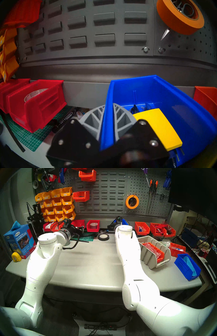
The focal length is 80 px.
est. distance the point at [55, 123] to the blue tool box at [164, 93]:
0.330 m
est. distance the point at [106, 15] to the point at [164, 151]:
0.248 m
est. distance the point at [107, 51] to the point at [33, 91]:
0.248 m
est. distance the point at [38, 87] to the point at [172, 74]:
0.415 m
estimated depth of the blue tool box at [164, 93]:
0.141 m
